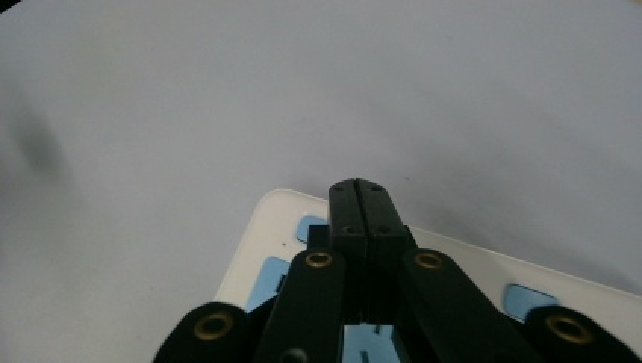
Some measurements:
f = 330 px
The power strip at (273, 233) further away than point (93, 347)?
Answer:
no
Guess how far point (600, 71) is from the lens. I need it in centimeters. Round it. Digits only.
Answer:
18
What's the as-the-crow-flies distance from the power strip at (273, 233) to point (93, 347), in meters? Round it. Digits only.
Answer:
0.12
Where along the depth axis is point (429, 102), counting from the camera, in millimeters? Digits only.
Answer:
191
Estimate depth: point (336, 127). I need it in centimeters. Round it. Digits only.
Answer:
20
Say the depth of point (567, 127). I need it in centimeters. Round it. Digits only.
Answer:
17
